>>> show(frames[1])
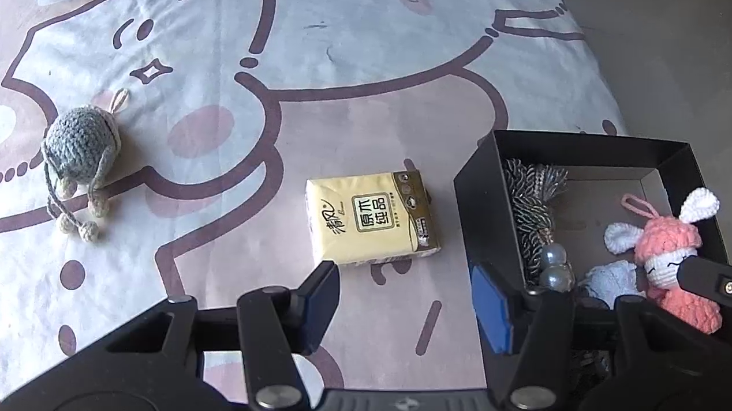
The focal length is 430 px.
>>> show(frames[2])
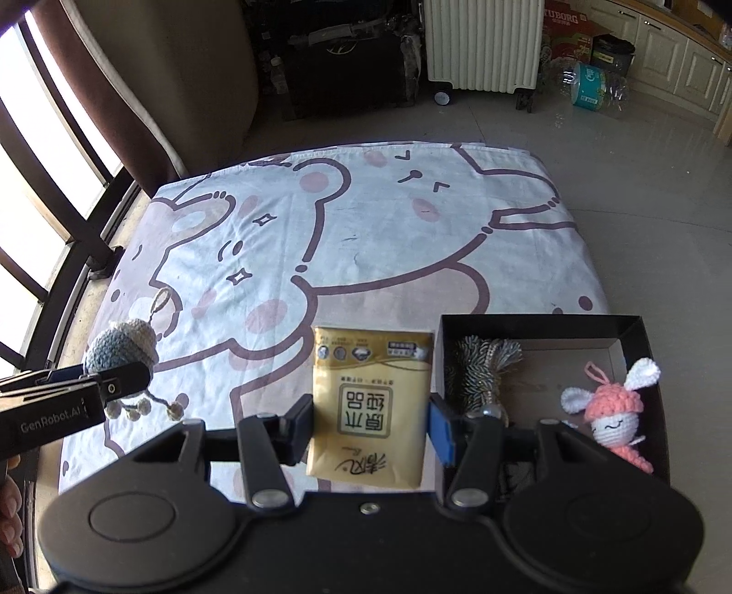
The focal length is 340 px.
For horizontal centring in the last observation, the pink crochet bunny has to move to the left.
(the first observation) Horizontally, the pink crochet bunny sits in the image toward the right.
